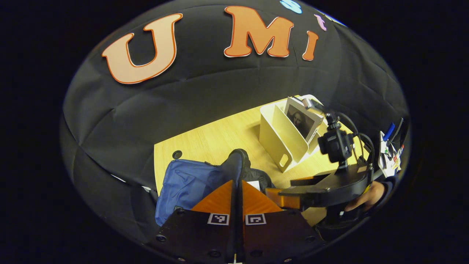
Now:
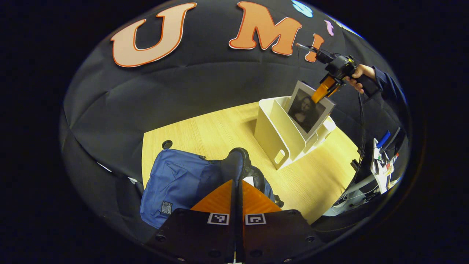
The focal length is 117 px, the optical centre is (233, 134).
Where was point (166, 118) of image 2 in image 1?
[173, 129]
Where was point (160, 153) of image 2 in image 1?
[170, 163]
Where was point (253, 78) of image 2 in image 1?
[253, 84]
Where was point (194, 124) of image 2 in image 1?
[201, 133]
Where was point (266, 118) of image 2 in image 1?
[268, 124]
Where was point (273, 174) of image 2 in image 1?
[278, 176]
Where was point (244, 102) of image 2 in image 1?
[247, 107]
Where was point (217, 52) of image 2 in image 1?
[215, 63]
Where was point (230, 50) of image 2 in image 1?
[226, 59]
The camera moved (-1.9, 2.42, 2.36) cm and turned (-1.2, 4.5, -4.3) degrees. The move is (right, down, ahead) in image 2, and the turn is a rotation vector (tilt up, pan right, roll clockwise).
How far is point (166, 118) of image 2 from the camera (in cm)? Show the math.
In image 1: (173, 129)
Lens distortion: too large to triangulate
Estimated depth ~ 53.4 cm
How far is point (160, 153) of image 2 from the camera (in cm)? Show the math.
In image 1: (170, 163)
Lens distortion: too large to triangulate
Estimated depth ~ 33.9 cm
